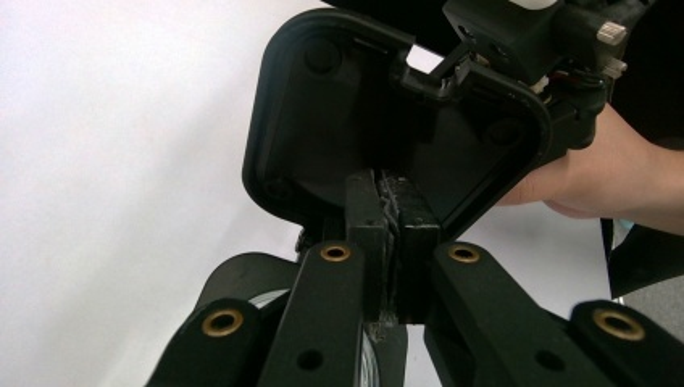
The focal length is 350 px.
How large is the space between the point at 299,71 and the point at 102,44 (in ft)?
0.791

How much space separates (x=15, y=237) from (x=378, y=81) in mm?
202

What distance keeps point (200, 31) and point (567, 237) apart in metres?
0.349

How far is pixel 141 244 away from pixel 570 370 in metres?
0.203

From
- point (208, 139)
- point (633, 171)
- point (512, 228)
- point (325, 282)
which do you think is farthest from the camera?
point (512, 228)

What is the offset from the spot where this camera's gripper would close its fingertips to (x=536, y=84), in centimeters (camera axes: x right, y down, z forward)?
(6.7, -4.5, 2.6)

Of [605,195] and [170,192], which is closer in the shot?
[605,195]

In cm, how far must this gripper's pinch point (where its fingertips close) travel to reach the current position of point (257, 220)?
12.6

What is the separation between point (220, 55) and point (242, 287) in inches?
9.20

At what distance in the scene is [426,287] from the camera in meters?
0.082

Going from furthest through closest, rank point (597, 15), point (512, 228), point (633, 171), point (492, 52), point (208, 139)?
point (512, 228) > point (208, 139) > point (633, 171) > point (492, 52) > point (597, 15)

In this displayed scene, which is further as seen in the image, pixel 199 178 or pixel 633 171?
pixel 199 178

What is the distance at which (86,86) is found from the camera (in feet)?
0.756

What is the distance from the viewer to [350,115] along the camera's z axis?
9.8 cm

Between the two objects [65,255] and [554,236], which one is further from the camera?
[554,236]

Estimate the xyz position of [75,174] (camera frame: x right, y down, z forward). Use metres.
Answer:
(-0.154, -0.011, 0.200)

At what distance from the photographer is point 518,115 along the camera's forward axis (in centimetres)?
8.7

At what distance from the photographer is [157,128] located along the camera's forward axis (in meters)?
0.230

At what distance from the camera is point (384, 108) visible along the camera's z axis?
95 millimetres

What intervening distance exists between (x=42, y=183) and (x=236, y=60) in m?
0.157

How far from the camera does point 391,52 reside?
85 millimetres

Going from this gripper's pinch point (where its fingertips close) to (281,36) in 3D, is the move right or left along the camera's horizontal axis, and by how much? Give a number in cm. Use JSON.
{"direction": "left", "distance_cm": 2.3}

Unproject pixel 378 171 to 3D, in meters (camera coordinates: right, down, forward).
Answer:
(0.010, -0.006, 0.096)

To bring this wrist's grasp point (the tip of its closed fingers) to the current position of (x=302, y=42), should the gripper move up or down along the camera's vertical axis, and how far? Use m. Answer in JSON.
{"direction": "up", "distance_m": 0.037}

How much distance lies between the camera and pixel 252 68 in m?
0.281

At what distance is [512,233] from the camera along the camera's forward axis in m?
0.276

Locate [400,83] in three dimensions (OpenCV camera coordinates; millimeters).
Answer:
(15, -27, 87)
